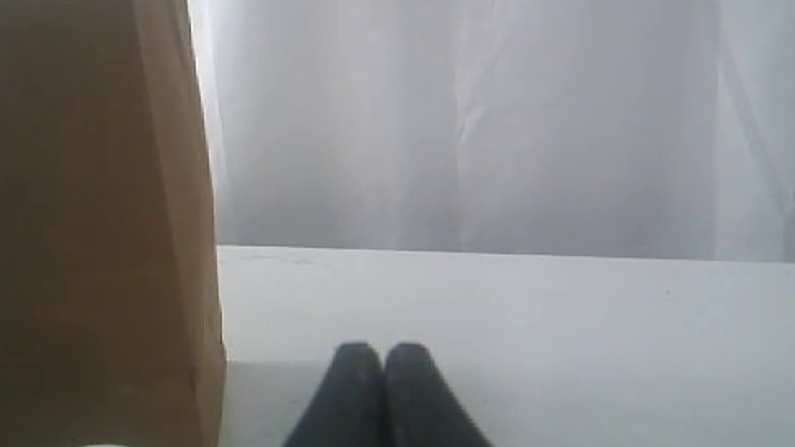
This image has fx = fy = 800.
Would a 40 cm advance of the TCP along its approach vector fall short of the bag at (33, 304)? no
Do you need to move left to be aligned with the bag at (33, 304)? yes
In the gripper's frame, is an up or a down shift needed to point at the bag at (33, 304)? down
